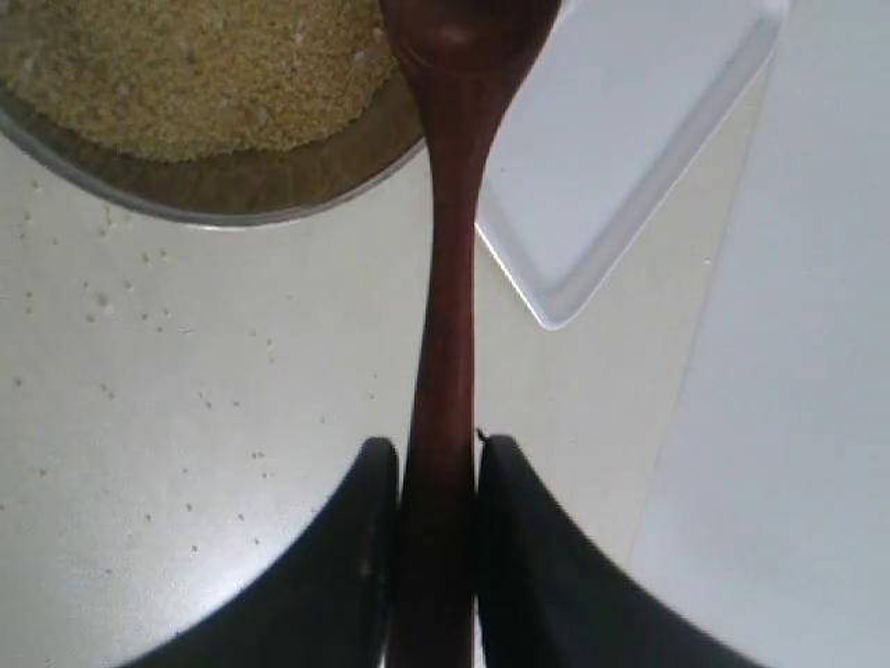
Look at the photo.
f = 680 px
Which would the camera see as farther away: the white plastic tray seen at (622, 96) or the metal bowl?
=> The white plastic tray.
